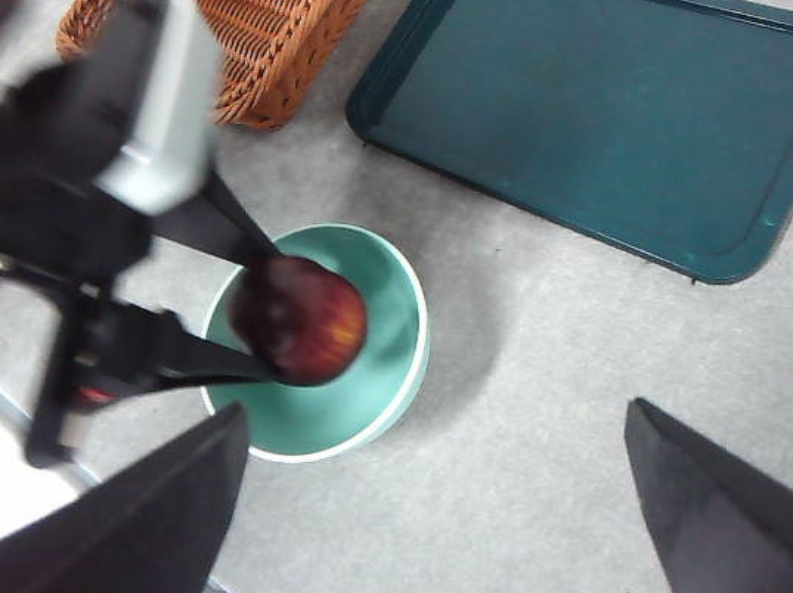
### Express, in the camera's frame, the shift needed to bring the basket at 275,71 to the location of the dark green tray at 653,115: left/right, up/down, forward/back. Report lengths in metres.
0.216 meters right, 0.030 meters down and 0.019 meters back

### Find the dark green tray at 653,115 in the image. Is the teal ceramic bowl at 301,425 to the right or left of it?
left

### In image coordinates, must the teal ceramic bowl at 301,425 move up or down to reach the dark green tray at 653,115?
up

